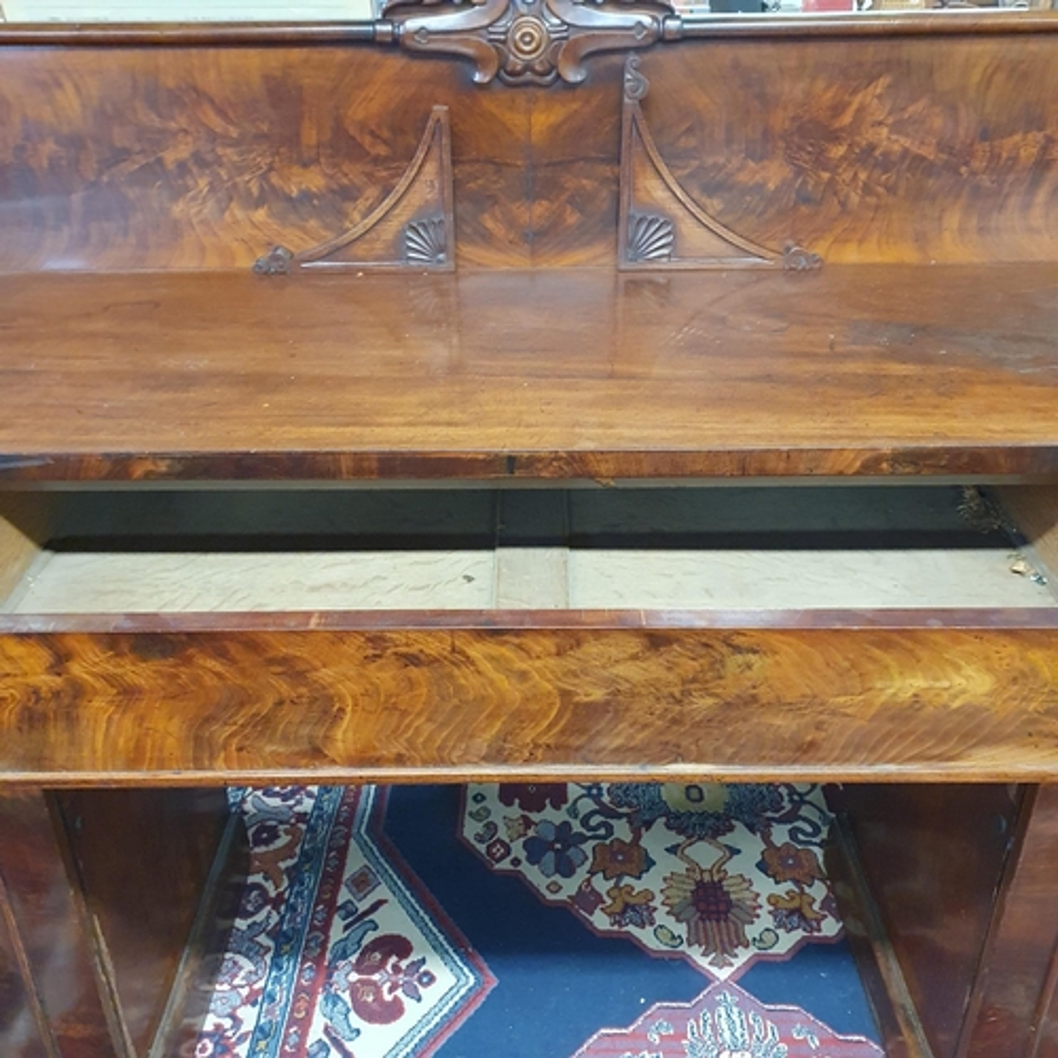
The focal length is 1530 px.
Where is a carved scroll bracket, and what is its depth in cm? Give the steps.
Pixel: (676, 210)
Opposite edges: (625, 60), (731, 267)
Apparent span = sqrt((731 - 625)^2 + (267 - 60)^2) = 233 px
Actual span: about 28.0 cm
Distance = focal length * actual span / apparent span = 1530 * 28.0 / 233 = 183.9 cm
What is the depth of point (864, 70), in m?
1.80
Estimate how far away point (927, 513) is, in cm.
169.5
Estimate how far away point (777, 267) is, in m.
1.84
